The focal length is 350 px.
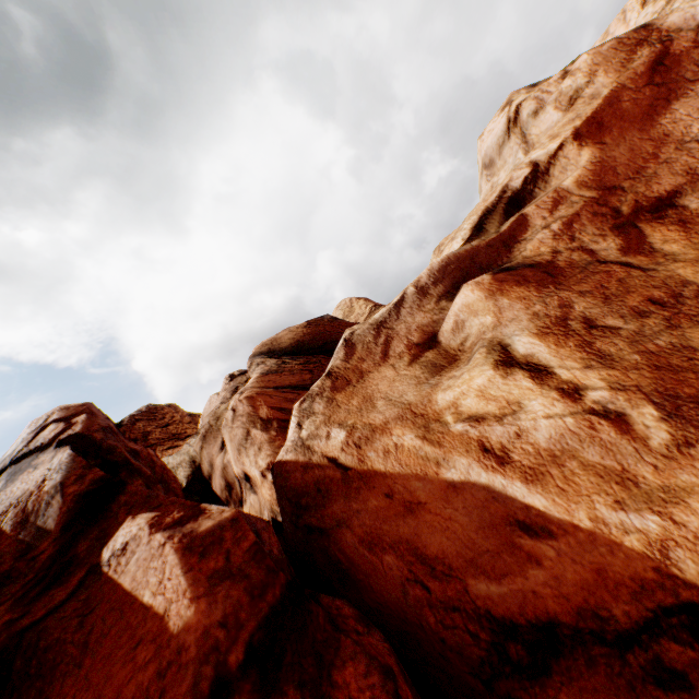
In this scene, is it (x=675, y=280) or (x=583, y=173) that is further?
(x=583, y=173)

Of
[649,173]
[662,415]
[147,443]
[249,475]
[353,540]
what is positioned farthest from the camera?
[147,443]

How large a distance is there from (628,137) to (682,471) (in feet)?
18.7

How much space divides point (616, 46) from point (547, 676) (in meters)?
9.62

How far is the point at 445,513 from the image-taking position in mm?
4898

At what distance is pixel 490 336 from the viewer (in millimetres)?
5895

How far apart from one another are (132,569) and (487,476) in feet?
14.0

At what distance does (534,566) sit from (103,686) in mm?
4263

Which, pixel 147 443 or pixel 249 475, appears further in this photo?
pixel 147 443

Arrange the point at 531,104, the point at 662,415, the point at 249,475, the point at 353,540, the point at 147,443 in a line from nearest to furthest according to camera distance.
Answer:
the point at 662,415 → the point at 353,540 → the point at 531,104 → the point at 249,475 → the point at 147,443

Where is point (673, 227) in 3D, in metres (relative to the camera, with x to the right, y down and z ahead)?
(5.23, -1.97, 5.64)

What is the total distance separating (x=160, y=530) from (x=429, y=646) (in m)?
3.62

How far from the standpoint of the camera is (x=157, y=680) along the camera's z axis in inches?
96.9

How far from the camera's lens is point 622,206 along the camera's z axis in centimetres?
605

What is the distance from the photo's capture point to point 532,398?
16.6 ft

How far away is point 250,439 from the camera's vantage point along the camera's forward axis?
386 inches

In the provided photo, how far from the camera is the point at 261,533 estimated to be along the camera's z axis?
13.1 ft

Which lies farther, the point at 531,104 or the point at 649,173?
the point at 531,104

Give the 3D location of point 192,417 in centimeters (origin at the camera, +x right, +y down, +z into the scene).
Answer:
(-1904, 829, 4247)

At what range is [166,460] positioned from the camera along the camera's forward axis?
1495 centimetres

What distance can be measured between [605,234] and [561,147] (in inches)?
76.6

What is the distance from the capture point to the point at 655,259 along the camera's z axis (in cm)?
551

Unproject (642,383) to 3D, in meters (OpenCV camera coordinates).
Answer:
(3.77, 0.44, 4.49)
